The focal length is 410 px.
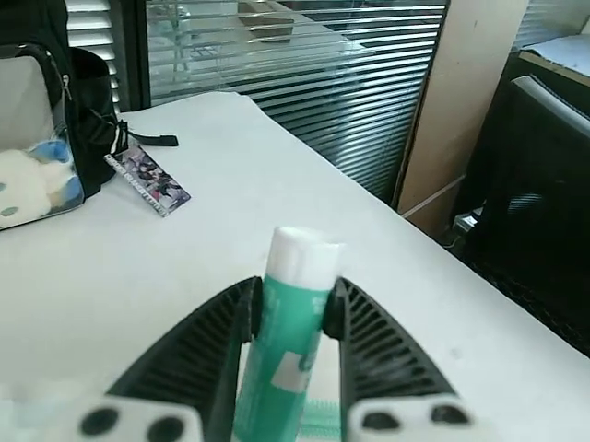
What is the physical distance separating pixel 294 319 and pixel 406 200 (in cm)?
136.4

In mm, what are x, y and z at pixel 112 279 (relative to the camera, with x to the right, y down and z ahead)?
(-190, 57, 412)

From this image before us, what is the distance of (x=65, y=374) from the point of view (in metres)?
0.337

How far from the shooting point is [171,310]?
1.311 ft

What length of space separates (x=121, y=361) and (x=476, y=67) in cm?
123.5

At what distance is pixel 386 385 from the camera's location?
0.088m

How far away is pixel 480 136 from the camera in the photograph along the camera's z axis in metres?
1.538

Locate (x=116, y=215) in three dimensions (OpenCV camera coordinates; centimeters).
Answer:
(-21.5, -0.6, 47.5)

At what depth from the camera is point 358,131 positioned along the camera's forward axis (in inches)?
45.80

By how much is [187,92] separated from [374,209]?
0.410m

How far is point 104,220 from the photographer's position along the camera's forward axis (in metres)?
0.466

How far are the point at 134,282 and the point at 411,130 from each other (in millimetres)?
1006

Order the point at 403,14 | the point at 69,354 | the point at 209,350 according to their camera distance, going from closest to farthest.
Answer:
the point at 209,350 < the point at 69,354 < the point at 403,14

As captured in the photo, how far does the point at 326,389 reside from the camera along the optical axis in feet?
1.231

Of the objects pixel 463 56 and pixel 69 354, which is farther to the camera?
pixel 463 56

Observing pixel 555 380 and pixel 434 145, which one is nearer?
pixel 555 380

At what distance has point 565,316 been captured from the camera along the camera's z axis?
0.643 meters

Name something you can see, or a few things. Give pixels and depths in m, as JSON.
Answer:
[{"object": "green glue stick", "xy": [281, 359], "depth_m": 0.134}, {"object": "small printed card", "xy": [147, 179], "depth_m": 0.500}, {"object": "dark bag", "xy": [91, 100], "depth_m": 0.450}]
